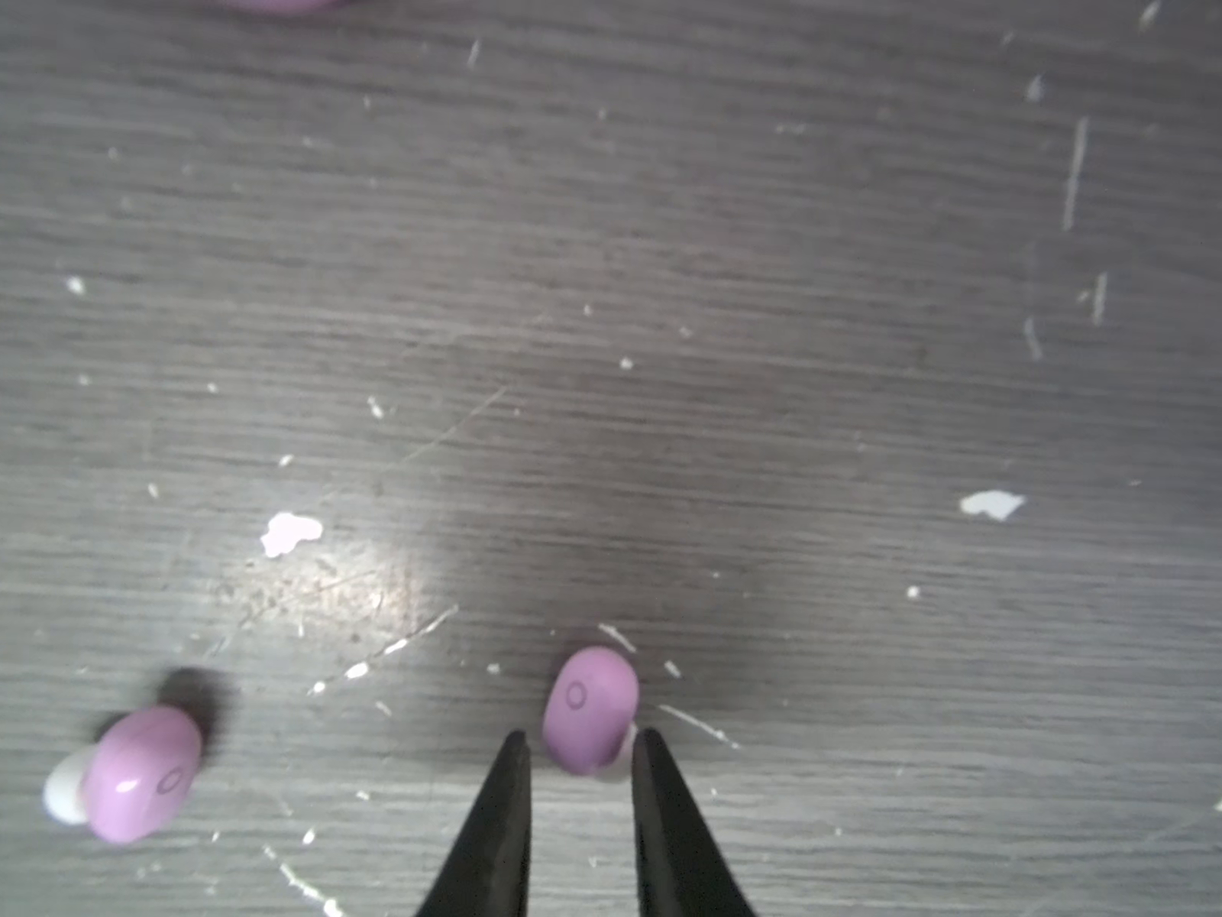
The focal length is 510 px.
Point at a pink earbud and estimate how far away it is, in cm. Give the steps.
Pixel: (122, 785)
Edges: (101, 738), (163, 825)
Apparent span = √((163 - 101)² + (825 - 738)²) = 107 px
Physical span ≈ 1.8 cm
Distance from the camera = focal length · physical span / apparent span = 510 · 1.8 / 107 = 8.6 cm
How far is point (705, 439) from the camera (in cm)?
9.5
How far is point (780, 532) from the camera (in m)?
0.100
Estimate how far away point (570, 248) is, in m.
0.087
